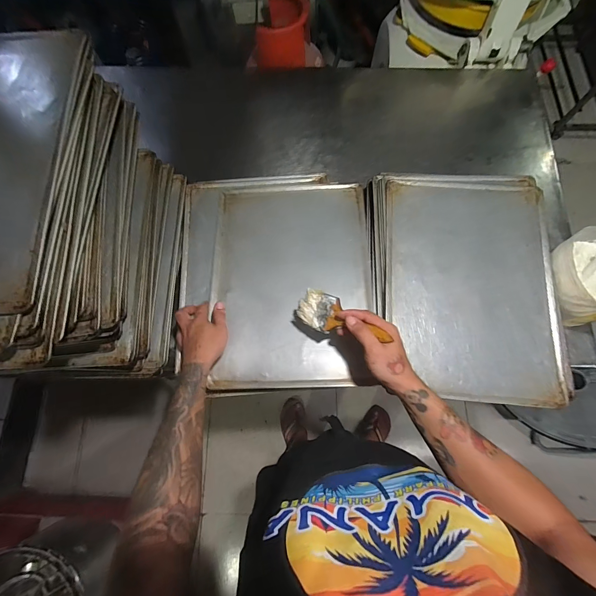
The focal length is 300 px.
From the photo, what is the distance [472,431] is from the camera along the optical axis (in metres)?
0.41

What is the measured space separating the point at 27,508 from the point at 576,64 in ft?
11.69

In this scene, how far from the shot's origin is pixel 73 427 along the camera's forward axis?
1531 mm

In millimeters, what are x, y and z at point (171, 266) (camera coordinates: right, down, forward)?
(-279, -69, 655)

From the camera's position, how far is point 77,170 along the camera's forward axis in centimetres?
45.4

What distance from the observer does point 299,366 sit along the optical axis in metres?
0.57

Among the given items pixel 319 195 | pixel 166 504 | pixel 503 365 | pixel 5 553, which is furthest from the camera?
pixel 5 553

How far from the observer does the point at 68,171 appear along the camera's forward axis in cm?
43.9

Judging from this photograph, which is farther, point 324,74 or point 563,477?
point 563,477

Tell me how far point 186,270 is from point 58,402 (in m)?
1.36

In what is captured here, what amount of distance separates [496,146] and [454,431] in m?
0.78

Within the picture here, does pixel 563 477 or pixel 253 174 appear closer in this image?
pixel 253 174

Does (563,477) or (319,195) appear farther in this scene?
(563,477)

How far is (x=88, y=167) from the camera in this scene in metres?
0.48

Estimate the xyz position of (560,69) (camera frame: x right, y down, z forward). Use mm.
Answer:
(1449, -1258, 1640)

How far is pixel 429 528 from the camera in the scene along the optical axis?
0.894 feet

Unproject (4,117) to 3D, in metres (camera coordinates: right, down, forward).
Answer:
(-0.450, -0.277, 0.455)

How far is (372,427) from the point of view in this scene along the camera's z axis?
132.3 cm

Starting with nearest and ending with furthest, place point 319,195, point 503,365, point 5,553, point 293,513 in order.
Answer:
point 293,513 < point 503,365 < point 319,195 < point 5,553

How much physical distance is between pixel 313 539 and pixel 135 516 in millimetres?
211

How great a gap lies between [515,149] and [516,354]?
57.9 cm

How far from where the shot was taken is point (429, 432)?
0.43 m

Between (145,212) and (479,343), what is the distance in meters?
0.72
